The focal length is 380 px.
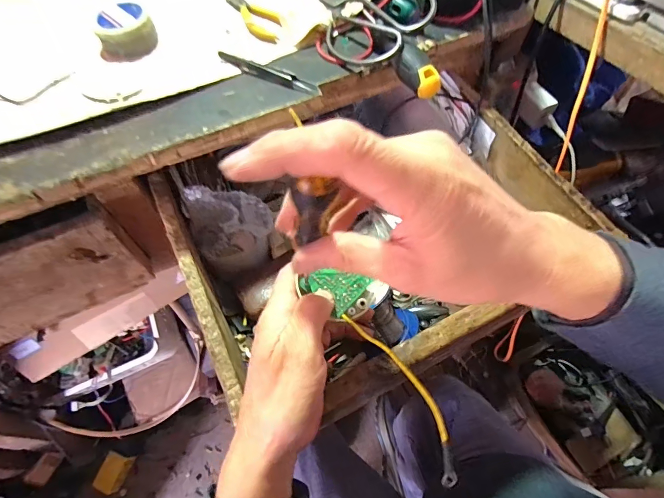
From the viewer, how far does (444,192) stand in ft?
0.53

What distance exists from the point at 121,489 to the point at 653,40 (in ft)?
3.98

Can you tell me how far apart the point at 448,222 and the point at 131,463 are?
104.1 cm

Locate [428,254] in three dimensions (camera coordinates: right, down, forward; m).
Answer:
(0.045, 0.003, 0.178)

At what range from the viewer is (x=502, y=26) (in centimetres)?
40.8

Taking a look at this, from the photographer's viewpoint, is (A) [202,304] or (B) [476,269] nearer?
(B) [476,269]

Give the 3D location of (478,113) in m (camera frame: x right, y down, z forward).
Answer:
(0.176, -0.163, 0.456)

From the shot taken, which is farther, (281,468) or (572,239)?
(281,468)

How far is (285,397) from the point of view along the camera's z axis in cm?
23.0

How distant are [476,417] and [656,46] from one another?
45.6cm

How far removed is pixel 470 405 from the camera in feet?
1.68

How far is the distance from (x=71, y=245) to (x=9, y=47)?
0.21 metres

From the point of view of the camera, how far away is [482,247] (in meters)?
0.18

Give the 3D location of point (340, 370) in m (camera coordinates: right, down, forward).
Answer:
(0.009, 0.125, 0.389)

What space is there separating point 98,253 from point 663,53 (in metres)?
0.60

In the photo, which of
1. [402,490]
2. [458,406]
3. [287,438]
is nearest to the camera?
[287,438]

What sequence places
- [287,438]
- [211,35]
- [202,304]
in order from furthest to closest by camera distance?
[211,35] → [202,304] → [287,438]

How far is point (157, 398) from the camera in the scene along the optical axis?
2.697ft

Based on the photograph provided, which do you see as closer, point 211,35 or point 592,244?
point 592,244

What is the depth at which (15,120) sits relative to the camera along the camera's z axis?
12.76 inches

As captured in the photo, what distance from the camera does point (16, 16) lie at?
15.96 inches

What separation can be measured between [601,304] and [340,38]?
0.34 meters

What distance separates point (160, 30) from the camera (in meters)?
0.40
